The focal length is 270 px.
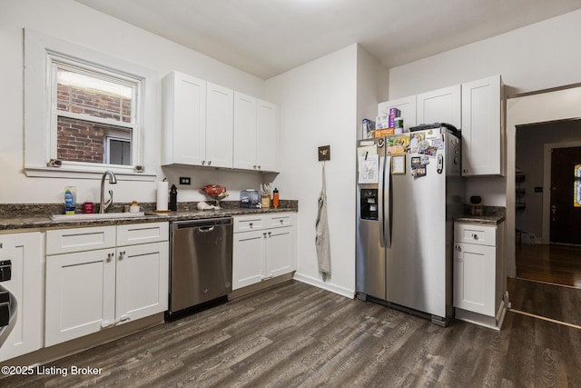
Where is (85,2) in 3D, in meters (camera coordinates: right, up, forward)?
(-1.80, 1.69, 2.41)

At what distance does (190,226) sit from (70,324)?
104 cm

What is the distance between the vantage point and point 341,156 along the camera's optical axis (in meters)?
3.12

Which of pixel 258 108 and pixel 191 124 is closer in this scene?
pixel 191 124

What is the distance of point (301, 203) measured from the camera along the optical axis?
3537mm

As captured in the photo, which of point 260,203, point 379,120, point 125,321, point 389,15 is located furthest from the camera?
point 260,203

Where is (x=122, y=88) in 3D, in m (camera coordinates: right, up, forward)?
(-1.71, 1.07, 2.78)

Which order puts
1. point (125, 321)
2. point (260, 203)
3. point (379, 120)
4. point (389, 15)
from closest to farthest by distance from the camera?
point (125, 321), point (389, 15), point (379, 120), point (260, 203)

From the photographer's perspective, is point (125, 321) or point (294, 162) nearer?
point (125, 321)

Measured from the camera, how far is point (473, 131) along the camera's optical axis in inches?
105

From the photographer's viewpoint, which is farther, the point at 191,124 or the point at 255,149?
the point at 255,149

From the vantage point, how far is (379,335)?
86.7 inches

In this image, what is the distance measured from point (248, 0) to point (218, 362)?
9.33ft

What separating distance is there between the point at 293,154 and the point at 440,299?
90.3 inches

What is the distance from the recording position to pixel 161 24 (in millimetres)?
2723

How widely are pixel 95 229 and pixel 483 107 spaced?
11.3 feet

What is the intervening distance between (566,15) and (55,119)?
4662 millimetres

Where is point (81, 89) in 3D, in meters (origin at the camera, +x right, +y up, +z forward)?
(-1.94, 0.97, 2.53)

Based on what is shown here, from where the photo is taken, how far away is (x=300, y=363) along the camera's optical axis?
6.07 feet

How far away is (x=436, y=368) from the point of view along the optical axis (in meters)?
1.80

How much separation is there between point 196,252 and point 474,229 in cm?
250

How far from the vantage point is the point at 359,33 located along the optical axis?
284cm

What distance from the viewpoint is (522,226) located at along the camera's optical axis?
630cm
